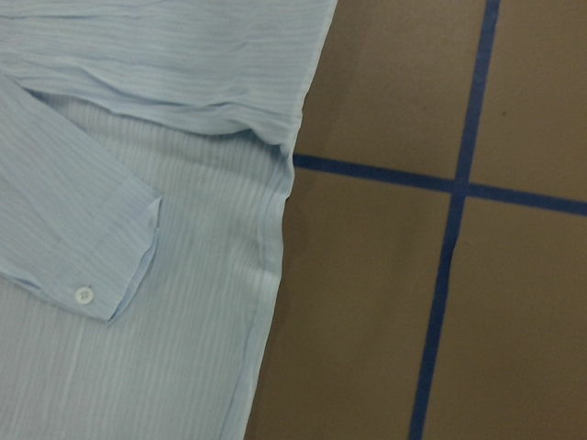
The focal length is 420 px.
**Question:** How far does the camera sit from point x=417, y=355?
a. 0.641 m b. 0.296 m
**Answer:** b

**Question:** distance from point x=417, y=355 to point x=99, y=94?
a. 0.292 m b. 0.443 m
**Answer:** a

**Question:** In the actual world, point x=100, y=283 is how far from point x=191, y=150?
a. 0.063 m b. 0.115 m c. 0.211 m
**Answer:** b

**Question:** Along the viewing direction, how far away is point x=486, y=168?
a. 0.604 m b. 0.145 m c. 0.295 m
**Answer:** c

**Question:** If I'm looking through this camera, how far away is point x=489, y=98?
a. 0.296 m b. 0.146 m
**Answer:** a

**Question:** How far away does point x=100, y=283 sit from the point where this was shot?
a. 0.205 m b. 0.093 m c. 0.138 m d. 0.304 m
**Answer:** d

